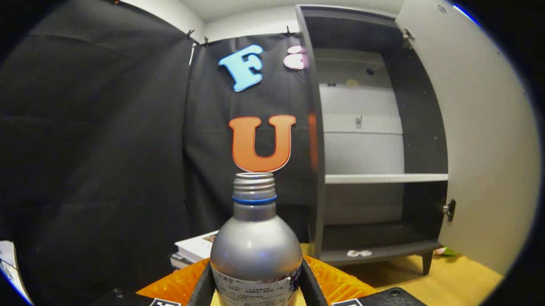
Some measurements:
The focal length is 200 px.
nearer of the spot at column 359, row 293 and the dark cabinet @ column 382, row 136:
spot at column 359, row 293
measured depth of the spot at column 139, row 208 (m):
0.65
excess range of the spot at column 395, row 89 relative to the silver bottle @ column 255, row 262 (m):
0.54
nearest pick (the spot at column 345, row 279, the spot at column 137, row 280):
spot at column 345, row 279
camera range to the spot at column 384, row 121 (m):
0.63
